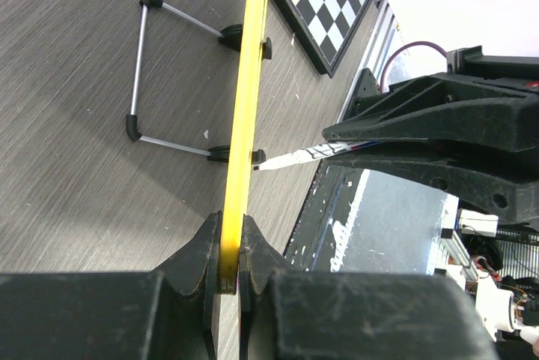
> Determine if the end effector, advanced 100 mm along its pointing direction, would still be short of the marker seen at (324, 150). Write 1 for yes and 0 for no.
0
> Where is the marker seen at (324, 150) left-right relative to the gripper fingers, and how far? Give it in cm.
right 6.7
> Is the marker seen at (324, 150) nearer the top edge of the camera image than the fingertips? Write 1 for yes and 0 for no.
1
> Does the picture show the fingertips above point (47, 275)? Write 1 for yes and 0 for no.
1
